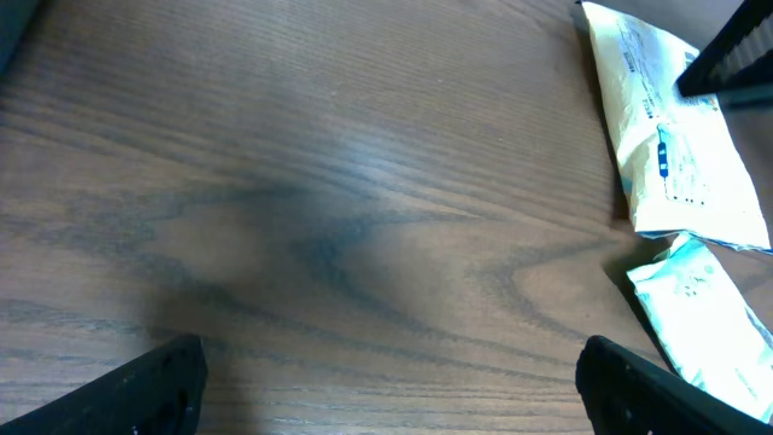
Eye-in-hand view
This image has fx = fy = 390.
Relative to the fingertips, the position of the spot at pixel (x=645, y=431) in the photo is lower.
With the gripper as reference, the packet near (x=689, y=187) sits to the right.
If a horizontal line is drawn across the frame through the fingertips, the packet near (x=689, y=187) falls above it.
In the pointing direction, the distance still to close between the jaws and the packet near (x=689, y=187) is 19 centimetres.
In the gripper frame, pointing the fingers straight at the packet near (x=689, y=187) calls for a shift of 22 centimetres to the right and 3 centimetres down.
